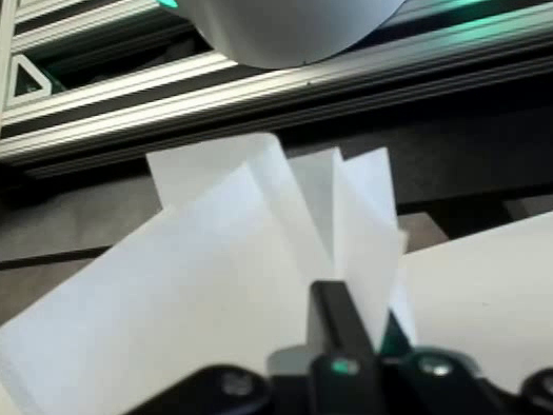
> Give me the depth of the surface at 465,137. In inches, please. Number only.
15
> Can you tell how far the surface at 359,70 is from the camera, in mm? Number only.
383
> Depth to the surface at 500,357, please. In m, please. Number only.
0.25
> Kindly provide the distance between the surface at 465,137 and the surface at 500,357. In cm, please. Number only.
16
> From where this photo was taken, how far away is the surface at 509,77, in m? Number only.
0.38
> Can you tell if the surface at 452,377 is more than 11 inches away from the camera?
no
